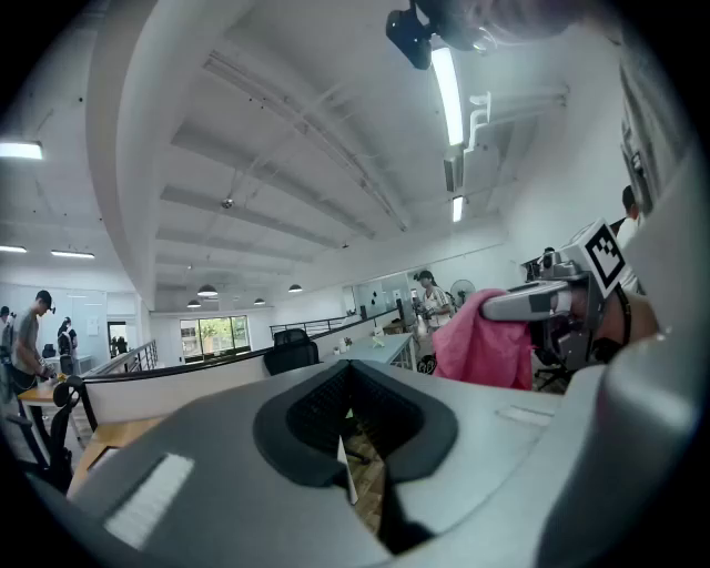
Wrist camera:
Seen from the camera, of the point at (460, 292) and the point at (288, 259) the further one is the point at (288, 259).
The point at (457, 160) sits 6 feet from the camera.
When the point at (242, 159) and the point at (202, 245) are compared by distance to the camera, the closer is the point at (242, 159).
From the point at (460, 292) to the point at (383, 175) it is 12 feet.
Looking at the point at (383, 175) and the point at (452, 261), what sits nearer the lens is the point at (383, 175).
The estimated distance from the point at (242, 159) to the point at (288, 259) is 14 feet.
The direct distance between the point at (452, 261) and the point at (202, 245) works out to 24 feet.
